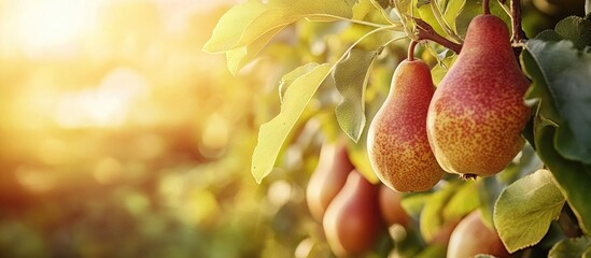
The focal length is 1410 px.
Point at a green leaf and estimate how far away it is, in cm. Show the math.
Location: (286, 117)
Opposite edges: (253, 175), (317, 63)
Span in the image = sqrt((317 - 253)^2 + (175 - 63)^2) = 129 px
Real span: about 9.1 cm
Distance = focal length * real span / span in the image = 1410 * 9.1 / 129 = 99.5 cm
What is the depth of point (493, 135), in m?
0.849
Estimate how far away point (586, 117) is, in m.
0.798
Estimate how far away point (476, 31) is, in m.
0.907
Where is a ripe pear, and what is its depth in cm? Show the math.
Location: (479, 104)
Opposite edges: (468, 175), (494, 16)
Span in the image = sqrt((494 - 468)^2 + (175 - 16)^2) = 161 px
Real span: about 9.8 cm
Distance = focal length * real span / span in the image = 1410 * 9.8 / 161 = 85.8 cm
